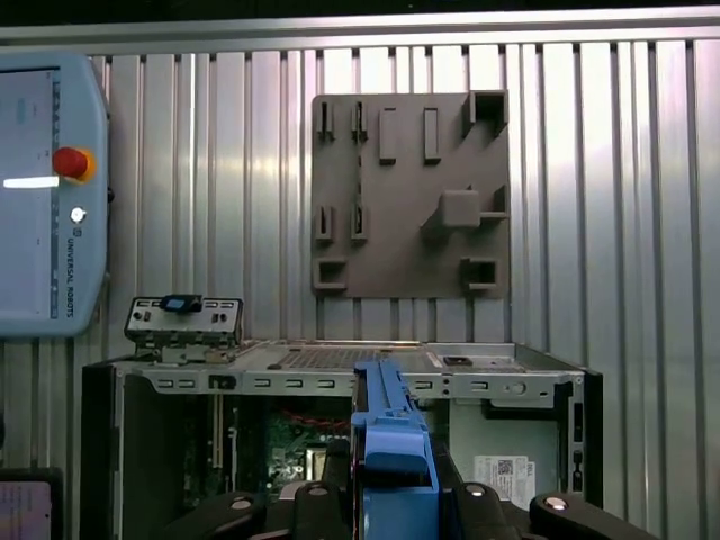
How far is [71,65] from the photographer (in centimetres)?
45.2

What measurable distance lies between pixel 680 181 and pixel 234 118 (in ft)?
1.595

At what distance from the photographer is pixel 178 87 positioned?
490mm

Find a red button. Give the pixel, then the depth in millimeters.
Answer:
(70, 163), 426 millimeters

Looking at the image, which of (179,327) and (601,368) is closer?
(179,327)

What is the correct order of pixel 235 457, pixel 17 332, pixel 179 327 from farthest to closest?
1. pixel 17 332
2. pixel 235 457
3. pixel 179 327

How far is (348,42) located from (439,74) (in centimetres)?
10.6

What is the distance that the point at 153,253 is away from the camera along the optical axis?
0.486 m

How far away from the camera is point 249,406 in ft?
1.368

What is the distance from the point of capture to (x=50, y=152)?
1.487ft

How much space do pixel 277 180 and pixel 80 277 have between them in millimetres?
221

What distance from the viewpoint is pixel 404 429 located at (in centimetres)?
12.6

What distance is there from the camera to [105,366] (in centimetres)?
31.1

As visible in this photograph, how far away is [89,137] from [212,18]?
19.4 centimetres

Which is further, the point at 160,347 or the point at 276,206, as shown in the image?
the point at 276,206

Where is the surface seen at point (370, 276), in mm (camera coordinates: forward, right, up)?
(469, 11, -1)

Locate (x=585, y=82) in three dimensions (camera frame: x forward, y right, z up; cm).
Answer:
(47.6, 24.3, 20.9)

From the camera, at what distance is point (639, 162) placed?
473 millimetres
